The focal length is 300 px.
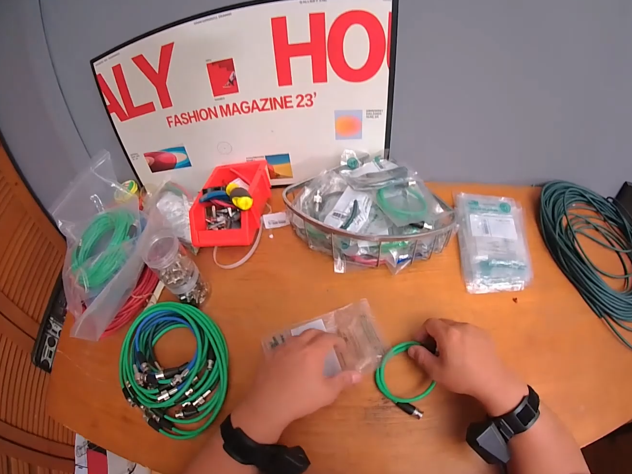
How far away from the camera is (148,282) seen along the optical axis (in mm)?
488

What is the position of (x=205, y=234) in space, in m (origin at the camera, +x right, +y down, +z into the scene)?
(-0.205, -0.006, 0.522)

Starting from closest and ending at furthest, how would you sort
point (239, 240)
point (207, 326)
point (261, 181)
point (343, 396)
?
point (343, 396) < point (207, 326) < point (239, 240) < point (261, 181)

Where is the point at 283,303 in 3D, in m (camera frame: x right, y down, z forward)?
(-0.054, 0.109, 0.476)

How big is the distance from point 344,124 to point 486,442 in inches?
21.60

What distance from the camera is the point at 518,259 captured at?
17.18 inches

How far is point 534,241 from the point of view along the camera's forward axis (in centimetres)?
48.7

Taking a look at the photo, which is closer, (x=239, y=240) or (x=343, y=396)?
(x=343, y=396)

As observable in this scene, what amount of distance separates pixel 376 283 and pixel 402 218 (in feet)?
0.393

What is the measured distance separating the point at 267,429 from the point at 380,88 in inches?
20.89

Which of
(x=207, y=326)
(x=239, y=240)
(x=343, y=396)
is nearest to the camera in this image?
(x=343, y=396)

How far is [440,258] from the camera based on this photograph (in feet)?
1.616

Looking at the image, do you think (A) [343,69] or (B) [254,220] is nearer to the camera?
(A) [343,69]

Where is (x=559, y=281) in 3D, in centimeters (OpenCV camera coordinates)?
(46.3, 8.6, 42.1)

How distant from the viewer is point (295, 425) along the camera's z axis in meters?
0.341

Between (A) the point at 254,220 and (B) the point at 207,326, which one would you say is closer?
(B) the point at 207,326

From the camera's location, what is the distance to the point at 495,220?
1.628 feet

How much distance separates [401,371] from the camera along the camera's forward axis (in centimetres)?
37.0

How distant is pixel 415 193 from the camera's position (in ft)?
1.617

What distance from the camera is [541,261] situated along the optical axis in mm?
457

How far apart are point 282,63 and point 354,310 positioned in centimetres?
42.3

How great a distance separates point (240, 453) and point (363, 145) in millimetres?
547

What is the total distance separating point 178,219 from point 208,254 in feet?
0.315
